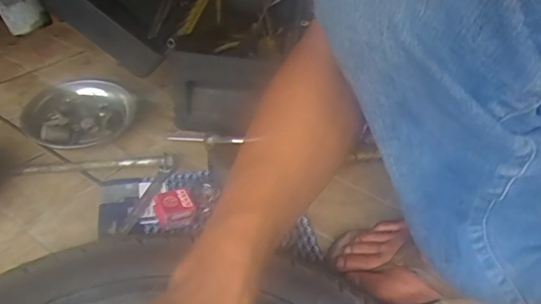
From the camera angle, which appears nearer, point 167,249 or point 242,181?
point 242,181

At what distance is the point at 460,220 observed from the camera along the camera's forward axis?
14.33 inches

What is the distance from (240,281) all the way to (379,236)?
10.78 inches

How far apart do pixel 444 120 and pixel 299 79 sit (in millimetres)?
151

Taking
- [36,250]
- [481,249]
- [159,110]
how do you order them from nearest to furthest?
[481,249] < [36,250] < [159,110]

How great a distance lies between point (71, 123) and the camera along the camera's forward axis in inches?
24.47

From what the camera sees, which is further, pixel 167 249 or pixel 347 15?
pixel 167 249

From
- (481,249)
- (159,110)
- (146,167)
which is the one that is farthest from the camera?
(159,110)

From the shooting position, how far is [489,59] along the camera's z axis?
0.636 ft

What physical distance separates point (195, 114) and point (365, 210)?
267 millimetres

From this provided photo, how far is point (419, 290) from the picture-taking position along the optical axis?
0.45m

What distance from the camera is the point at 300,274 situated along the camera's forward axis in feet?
1.30

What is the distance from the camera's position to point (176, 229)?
20.71 inches

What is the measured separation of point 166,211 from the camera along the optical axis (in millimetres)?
507

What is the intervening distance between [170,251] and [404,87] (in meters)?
0.27

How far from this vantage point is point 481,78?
0.20m

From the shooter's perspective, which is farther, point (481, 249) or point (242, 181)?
point (481, 249)

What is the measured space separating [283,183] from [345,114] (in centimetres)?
9.0

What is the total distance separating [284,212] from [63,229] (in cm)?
32.3

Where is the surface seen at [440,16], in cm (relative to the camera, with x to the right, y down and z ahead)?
(7.0, -5.6, 18.9)

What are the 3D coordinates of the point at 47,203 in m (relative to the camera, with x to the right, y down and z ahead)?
(-0.263, 0.061, 0.539)

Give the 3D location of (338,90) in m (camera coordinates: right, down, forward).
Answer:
(0.054, -0.049, 0.363)

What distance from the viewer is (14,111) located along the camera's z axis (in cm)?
69.1
